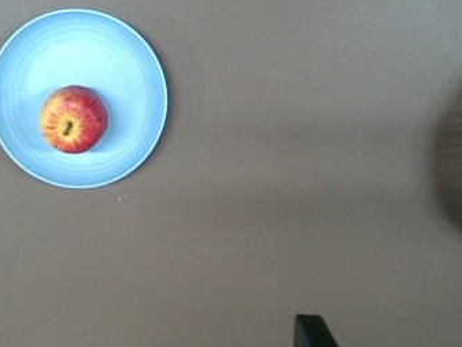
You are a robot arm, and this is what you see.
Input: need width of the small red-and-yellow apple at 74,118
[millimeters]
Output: 73 mm
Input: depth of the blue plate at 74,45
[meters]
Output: 0.598 m
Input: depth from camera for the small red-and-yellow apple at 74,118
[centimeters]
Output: 55.6 cm
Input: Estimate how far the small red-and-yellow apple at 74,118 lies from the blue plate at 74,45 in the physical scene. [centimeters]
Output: 9.4 cm
